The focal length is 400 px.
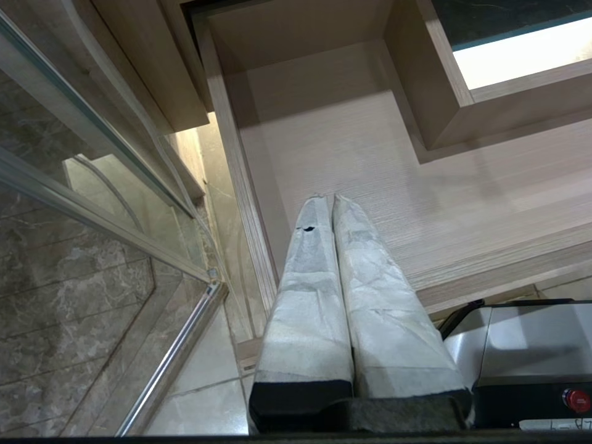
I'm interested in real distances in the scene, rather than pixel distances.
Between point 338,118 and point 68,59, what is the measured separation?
326mm

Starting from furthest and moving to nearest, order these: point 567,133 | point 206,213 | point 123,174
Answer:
point 206,213 → point 567,133 → point 123,174

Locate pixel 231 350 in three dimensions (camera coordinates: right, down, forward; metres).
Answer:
(-0.115, 0.227, 0.705)

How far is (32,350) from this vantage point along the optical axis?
2.213 ft

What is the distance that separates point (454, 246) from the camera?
504 mm

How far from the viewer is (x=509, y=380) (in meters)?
0.494

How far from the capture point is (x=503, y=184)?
531 mm

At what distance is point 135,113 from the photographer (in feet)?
1.511

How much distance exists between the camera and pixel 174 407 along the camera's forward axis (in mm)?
663

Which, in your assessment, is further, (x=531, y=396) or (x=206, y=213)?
(x=206, y=213)

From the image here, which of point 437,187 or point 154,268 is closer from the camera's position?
point 437,187

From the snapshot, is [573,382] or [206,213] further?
[206,213]

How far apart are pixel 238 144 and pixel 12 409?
0.614 m

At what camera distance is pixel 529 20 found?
0.625m

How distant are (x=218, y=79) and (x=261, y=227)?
169 millimetres

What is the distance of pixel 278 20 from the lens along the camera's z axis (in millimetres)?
511

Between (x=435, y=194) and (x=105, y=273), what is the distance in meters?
0.577

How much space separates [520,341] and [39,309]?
2.481 feet

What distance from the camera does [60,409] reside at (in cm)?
64.6

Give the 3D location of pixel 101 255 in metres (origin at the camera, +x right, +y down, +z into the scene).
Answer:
(-0.359, 0.062, 0.734)

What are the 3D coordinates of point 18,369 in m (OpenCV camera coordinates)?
(-0.469, 0.250, 0.667)

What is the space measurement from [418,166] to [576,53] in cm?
32.4

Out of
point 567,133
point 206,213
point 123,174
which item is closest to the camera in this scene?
point 123,174
